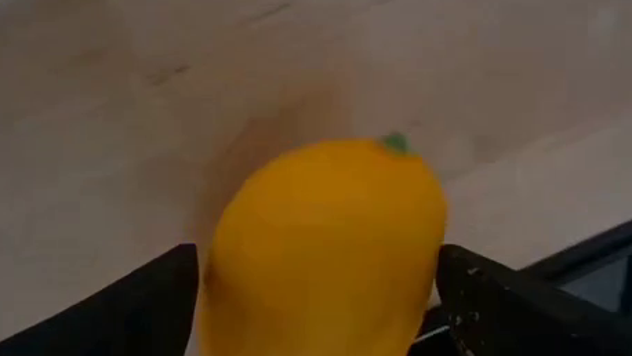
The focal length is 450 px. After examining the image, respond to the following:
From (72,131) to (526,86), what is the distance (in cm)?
13.7

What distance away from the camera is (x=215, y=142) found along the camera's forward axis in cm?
12.5

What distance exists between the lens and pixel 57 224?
0.121 metres

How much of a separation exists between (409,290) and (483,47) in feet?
0.252

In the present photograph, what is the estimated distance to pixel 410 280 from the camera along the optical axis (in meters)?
0.110

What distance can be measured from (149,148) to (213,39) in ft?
0.112

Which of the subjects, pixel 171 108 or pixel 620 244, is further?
pixel 620 244

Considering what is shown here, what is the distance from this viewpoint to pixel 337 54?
0.124 m

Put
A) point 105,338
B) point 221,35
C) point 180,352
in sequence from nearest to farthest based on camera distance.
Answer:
point 105,338 → point 180,352 → point 221,35

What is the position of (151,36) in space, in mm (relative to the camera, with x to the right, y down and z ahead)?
(-40, -34, 107)

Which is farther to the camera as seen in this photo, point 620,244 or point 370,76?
point 620,244

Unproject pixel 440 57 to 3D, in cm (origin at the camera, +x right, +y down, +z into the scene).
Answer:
(3.6, -3.5, 13.5)

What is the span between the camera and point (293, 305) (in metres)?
0.102

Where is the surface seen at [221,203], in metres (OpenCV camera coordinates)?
(-0.029, 0.008, 0.135)

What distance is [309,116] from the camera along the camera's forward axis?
13.0 centimetres

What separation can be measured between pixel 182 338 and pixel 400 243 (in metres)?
0.053

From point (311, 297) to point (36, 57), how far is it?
0.085 m

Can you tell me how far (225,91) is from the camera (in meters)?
0.119

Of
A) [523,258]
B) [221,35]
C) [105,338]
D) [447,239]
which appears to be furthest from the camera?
[523,258]

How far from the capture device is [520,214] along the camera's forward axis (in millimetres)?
179

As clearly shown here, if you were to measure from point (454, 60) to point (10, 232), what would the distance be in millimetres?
137

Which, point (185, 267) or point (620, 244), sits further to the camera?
point (620, 244)

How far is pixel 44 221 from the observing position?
0.392 feet
